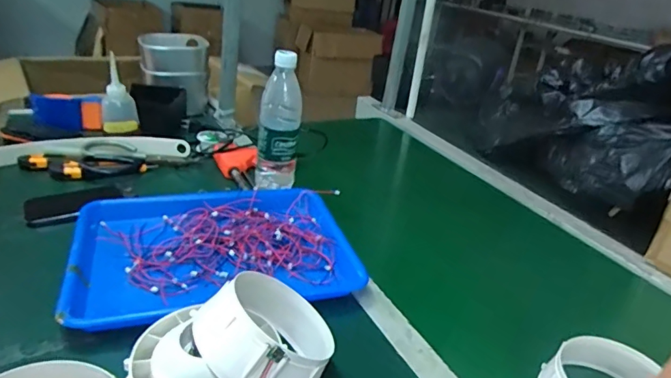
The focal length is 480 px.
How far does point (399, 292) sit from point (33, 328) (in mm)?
778

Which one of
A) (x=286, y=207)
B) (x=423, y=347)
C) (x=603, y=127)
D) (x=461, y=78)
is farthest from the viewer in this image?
(x=461, y=78)

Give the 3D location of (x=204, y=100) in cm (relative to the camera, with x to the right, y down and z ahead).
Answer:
(-29.4, -19.8, 106.7)

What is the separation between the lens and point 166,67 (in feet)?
3.291

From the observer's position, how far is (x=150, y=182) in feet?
2.632

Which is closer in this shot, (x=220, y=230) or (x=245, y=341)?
(x=245, y=341)

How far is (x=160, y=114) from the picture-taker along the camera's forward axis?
1012 mm

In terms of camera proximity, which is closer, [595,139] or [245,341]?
[245,341]

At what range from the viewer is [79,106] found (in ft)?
3.044

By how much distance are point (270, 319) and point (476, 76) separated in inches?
39.35

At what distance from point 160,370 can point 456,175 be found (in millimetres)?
847

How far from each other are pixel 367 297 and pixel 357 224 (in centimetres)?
70.8

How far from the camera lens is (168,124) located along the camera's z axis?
1011 mm

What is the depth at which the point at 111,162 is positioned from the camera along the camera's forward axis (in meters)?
0.785

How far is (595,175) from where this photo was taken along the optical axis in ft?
2.524

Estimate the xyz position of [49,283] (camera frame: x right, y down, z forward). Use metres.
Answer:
(-0.299, 0.099, 0.498)

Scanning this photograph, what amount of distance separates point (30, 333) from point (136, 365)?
0.473ft

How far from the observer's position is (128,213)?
0.668m

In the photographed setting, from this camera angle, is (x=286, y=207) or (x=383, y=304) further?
(x=286, y=207)

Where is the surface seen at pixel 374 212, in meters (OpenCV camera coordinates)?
(0.103, 0.063, 1.274)

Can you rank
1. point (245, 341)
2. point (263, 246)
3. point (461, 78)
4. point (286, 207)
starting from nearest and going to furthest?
point (245, 341) < point (263, 246) < point (286, 207) < point (461, 78)

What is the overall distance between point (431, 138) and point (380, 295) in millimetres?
602

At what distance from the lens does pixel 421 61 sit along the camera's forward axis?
117.1 cm
